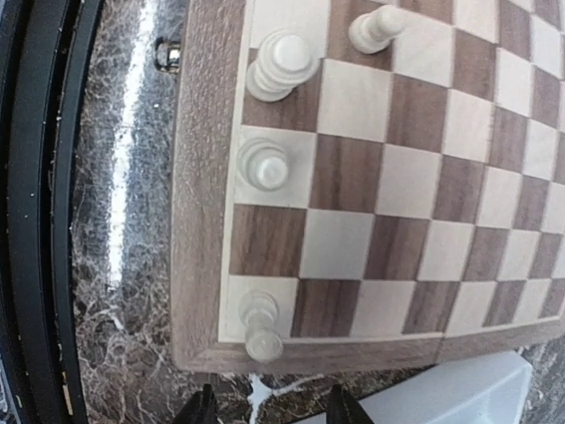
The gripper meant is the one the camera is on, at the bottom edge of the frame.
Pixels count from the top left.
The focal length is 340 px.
**Question:** What's the left-right separation from the fingertips to the board at (426, 236), in millimeters? Tell me briefly.
**Answer:** Maybe 72 mm to the right.

**Question:** In the approach direction, what's the distance between the fingertips and the board at (426, 236), in millimeters? Tell me briefly.
**Answer:** Close to 71 mm.

